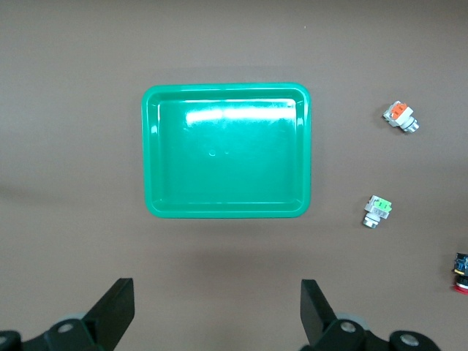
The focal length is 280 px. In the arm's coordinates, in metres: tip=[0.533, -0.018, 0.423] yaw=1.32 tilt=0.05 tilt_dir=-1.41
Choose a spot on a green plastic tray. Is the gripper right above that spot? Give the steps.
Green plastic tray: at (227, 146)
Spot straight below the gripper: (241, 186)
Gap right in the image ≈ -0.029 m
Gap up in the image ≈ 0.082 m
Image right, in the arm's axes = (cos(yaw), sin(yaw)) = (cos(1.32), sin(1.32)) = (0.248, 0.969)
Image up, in the arm's axes = (-sin(yaw), cos(yaw)) = (-0.969, 0.248)
Move = gap right × image right + gap up × image up = -0.029 × (0.248, 0.969) + 0.082 × (-0.969, 0.248) = (-0.087, -0.008) m
Goal = tip + move = (0.533, -0.018) + (-0.087, -0.008) = (0.446, -0.026) m
Distance to move = √((-0.087)² + (-0.008)²) = 0.087 m
Lined up (within 0.02 m)? 0.087 ≥ 0.02, so no
